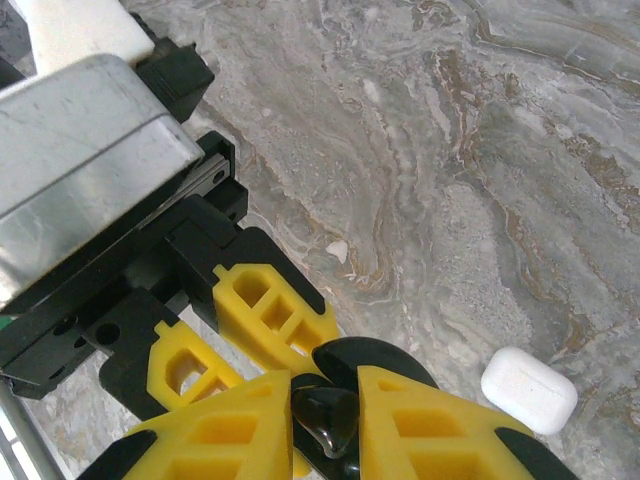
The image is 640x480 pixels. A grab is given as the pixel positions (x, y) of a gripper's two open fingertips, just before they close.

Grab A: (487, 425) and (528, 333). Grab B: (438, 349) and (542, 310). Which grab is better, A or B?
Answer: A

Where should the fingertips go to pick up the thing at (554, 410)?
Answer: [[504, 426], [543, 350]]

